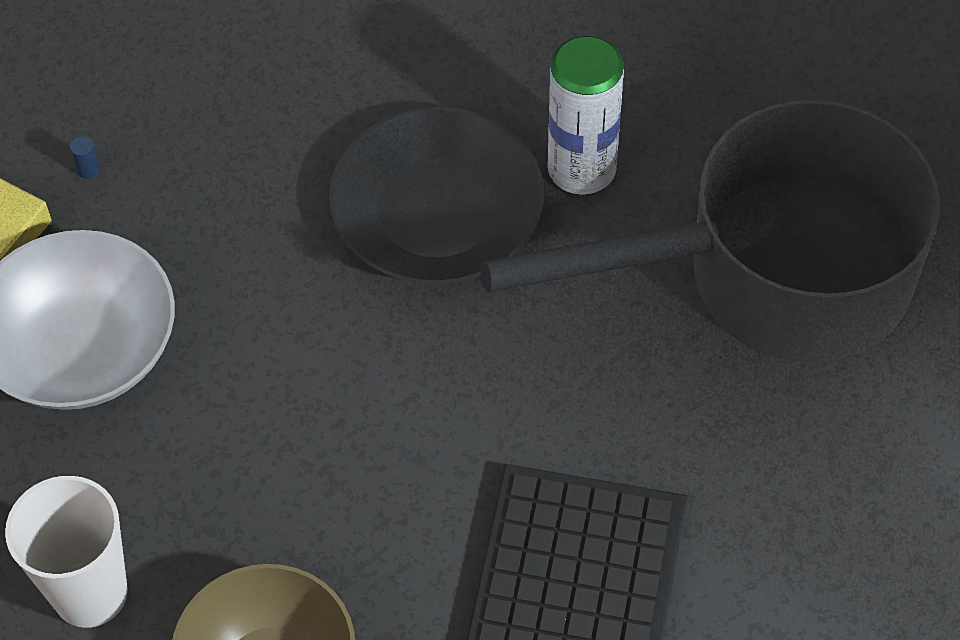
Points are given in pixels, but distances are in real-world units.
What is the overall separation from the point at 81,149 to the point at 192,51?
14.3 centimetres

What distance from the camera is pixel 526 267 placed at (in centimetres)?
143.0

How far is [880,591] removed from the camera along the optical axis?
4.699 ft

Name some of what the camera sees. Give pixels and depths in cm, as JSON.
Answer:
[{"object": "cup", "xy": [67, 543], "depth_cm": 142.3}, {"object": "bowl", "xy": [80, 318], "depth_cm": 154.9}]

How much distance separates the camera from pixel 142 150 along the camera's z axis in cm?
163.3

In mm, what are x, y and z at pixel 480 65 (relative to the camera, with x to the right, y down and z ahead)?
(0, -203, 1673)

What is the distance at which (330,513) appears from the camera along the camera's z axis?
4.816ft

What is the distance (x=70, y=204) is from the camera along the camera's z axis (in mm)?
1607

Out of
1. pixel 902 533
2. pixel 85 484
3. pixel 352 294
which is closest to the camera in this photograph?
pixel 85 484

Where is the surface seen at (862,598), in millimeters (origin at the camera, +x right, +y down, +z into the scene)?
(261, 190, 1430)

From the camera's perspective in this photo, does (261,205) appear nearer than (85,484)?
No

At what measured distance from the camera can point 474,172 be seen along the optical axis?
5.293ft

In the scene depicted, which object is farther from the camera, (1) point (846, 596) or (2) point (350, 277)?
(2) point (350, 277)

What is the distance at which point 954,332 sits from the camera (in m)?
1.54

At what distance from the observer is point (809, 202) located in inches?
62.80

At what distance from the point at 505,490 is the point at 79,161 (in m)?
0.43

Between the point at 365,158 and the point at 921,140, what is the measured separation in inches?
17.02

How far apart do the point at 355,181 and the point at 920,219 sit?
1.390 ft
